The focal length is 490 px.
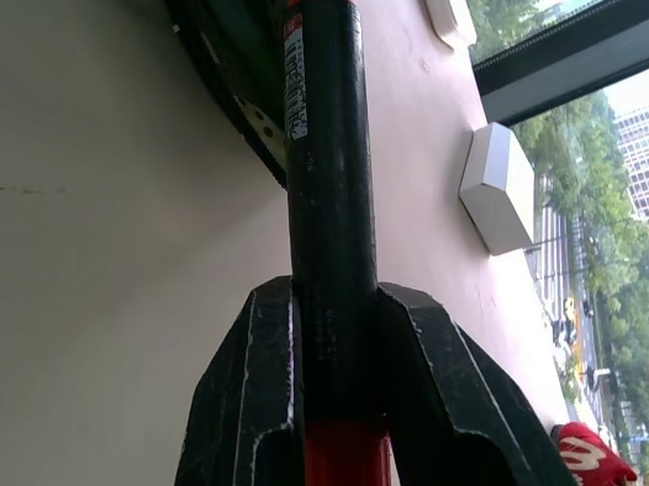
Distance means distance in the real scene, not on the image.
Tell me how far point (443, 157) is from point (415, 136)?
6.5 centimetres

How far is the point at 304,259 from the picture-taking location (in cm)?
9.2

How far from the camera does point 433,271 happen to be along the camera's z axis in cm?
42.3

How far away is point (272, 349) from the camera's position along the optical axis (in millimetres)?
68

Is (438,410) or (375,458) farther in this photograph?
(375,458)

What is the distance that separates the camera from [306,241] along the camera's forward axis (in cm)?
9.3

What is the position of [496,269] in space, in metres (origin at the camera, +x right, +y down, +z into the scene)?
(0.204, 0.031, 0.591)

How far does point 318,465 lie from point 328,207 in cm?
4.6

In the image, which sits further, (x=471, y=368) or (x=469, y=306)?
(x=469, y=306)

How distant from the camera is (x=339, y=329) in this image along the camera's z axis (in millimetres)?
87

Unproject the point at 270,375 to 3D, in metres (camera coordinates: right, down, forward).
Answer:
(-0.007, 0.017, 0.064)

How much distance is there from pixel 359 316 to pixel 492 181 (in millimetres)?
456

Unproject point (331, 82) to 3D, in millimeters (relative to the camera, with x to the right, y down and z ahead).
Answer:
(1, -33, 99)

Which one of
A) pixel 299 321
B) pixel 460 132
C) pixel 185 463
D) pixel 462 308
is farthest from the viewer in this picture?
pixel 460 132

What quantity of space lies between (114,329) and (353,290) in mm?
99

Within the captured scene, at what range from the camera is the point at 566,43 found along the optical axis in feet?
3.188

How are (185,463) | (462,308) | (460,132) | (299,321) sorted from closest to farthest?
1. (185,463)
2. (299,321)
3. (462,308)
4. (460,132)

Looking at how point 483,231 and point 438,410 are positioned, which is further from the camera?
point 483,231

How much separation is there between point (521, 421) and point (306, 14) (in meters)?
0.086

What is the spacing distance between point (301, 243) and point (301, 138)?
22 mm

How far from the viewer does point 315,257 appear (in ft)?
0.299

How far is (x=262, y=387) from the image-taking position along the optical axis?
0.062 m

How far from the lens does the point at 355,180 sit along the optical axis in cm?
9.7
